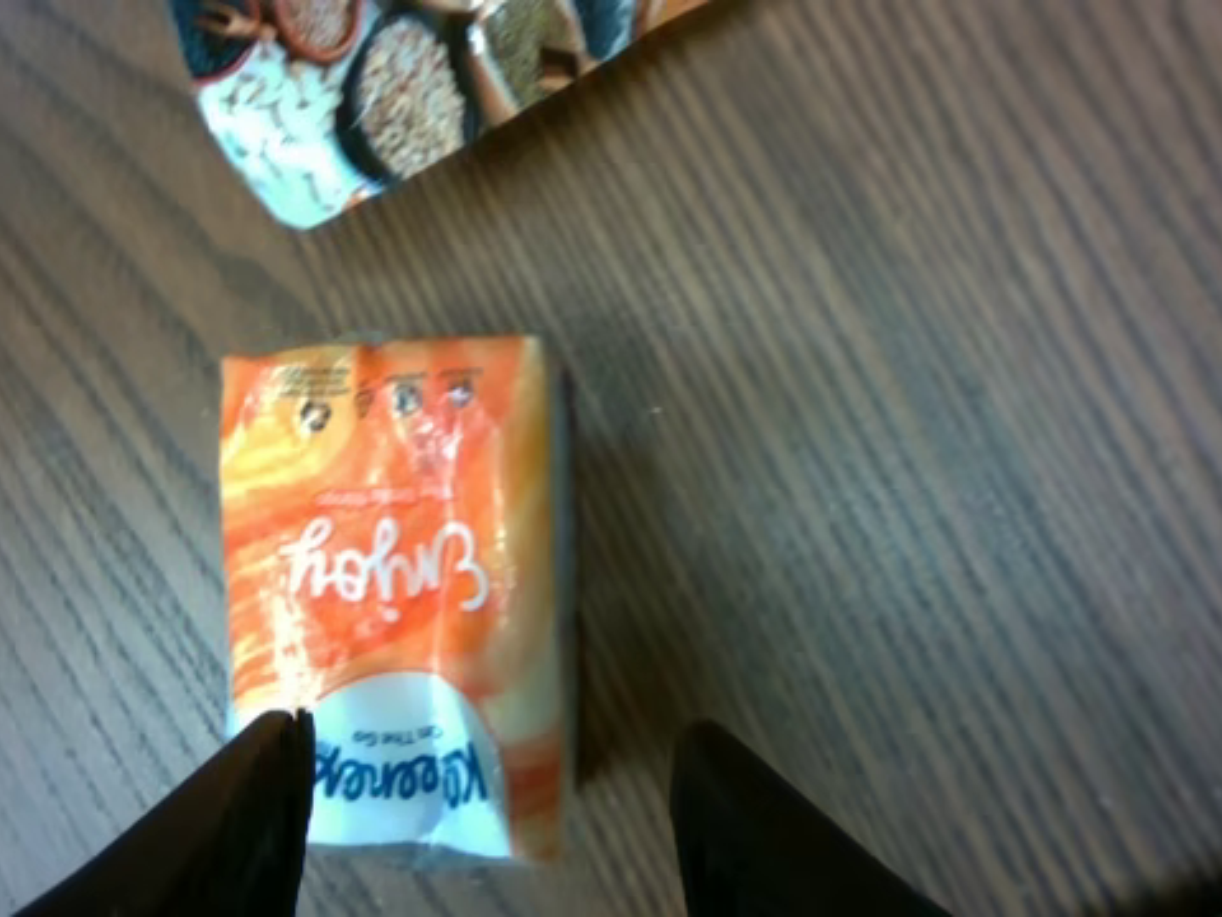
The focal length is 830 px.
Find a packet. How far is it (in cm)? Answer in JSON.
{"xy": [393, 441], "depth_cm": 12.0}
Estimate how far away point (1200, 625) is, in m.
0.122
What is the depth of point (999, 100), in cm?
13.1
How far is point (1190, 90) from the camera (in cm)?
12.5
